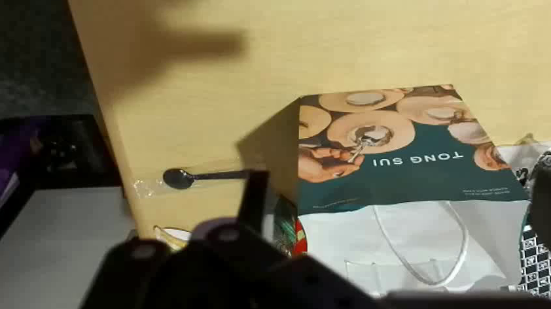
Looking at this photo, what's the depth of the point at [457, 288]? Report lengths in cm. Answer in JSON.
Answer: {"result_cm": 48.4}
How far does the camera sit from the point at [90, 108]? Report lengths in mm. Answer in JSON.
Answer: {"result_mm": 955}
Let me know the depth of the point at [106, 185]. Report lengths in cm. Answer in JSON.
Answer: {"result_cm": 147.8}
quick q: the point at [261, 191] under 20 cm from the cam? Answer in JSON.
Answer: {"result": true}
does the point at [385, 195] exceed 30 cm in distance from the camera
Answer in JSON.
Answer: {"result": true}
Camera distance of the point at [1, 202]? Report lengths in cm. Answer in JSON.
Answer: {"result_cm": 132.4}
